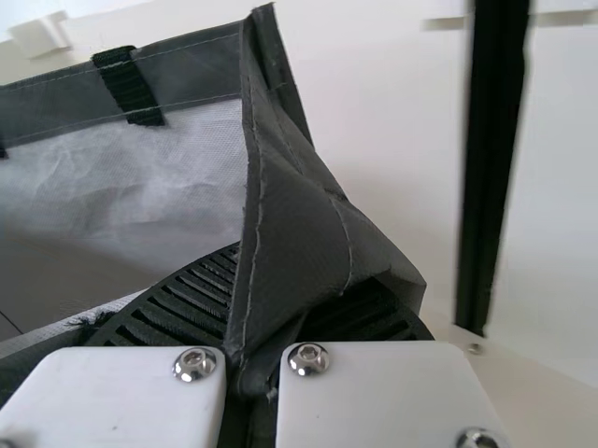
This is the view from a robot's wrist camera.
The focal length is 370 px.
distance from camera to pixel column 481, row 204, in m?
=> around 0.325 metres
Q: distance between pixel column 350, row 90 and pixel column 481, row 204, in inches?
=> around 6.3 inches
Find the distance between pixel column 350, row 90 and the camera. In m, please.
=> around 0.346 metres
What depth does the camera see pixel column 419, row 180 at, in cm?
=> around 35.9 centimetres
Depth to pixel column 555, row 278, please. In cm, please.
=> around 32.4 centimetres
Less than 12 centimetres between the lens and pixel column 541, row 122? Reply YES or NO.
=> NO
